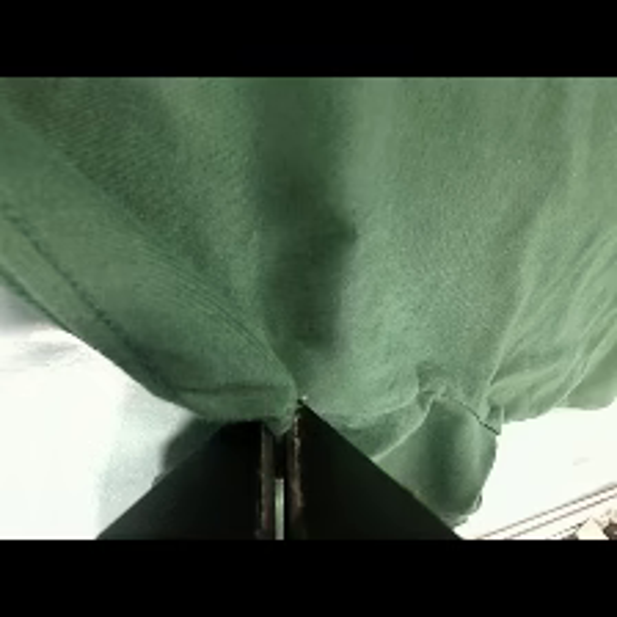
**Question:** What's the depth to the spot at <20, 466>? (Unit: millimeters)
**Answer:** 162mm.

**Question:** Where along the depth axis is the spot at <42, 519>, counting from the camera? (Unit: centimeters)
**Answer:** 17.8cm.

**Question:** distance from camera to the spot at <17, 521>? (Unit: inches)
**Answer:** 6.8in.

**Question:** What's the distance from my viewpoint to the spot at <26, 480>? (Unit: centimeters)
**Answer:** 16.6cm.

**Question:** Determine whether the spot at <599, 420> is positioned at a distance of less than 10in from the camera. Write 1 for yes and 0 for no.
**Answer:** 0

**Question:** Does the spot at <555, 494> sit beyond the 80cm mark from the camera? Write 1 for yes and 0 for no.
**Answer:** 0

